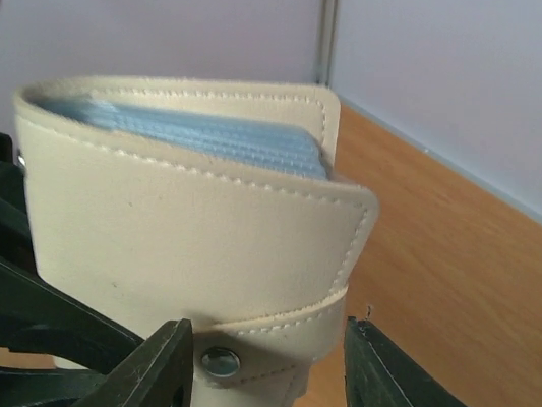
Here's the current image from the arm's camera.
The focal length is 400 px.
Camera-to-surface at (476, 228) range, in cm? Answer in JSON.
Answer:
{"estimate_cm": 60.2}
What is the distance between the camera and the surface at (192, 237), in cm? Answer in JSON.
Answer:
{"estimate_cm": 8.7}
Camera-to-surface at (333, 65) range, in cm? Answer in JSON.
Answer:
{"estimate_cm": 82.6}
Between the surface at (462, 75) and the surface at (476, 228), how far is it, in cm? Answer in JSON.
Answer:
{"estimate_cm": 23.5}
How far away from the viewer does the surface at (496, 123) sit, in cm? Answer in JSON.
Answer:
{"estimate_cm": 61.1}
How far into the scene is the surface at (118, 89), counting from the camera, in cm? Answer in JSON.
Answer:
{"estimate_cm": 8.7}
